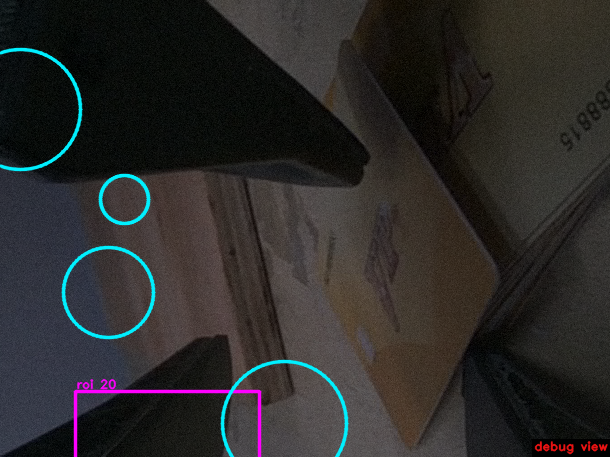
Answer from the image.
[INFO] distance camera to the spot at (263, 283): 24.0 centimetres
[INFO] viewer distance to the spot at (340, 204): 17.1 centimetres
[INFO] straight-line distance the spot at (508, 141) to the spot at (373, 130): 3.7 centimetres
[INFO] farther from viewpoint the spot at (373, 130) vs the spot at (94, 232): the spot at (94, 232)
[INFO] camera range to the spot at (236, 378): 24.6 centimetres
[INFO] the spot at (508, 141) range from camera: 11.4 centimetres
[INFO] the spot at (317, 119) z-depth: 11.5 centimetres
